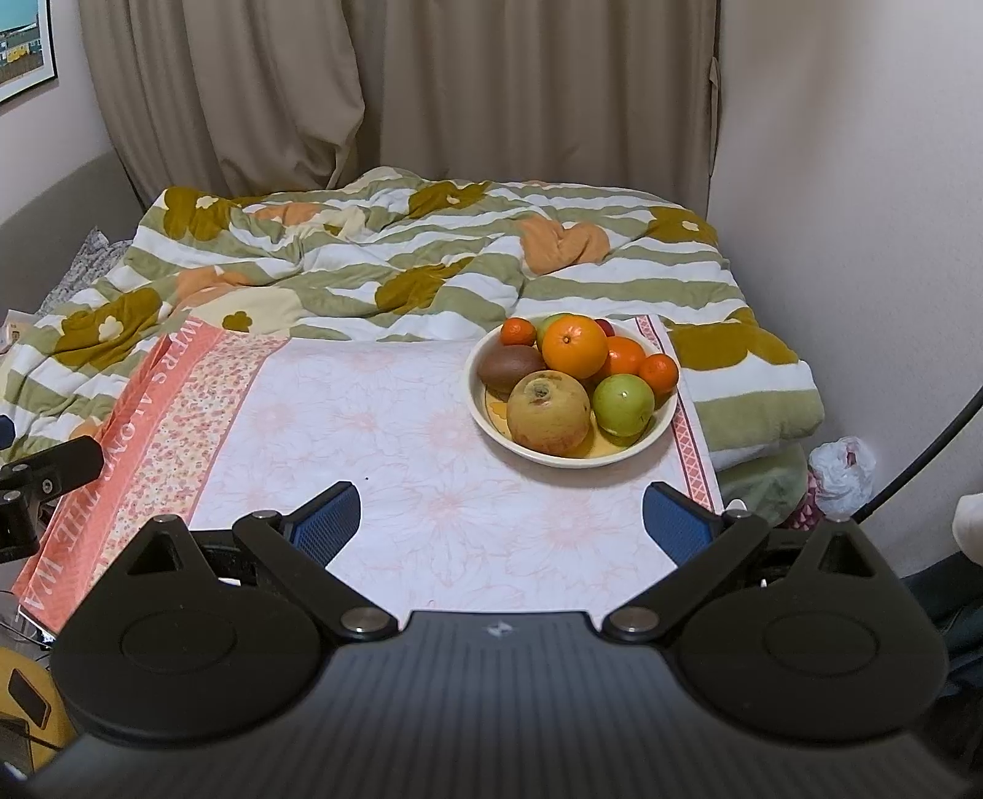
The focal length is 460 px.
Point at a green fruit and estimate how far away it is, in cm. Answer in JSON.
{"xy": [622, 397], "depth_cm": 38.1}
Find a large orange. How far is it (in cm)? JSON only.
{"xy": [575, 342], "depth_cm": 39.5}
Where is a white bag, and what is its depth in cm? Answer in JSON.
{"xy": [845, 464], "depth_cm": 65.3}
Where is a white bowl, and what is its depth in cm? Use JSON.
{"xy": [472, 386], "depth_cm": 42.6}
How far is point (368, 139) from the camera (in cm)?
133.8
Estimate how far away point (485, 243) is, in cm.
101.0
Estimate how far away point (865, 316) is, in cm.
64.4
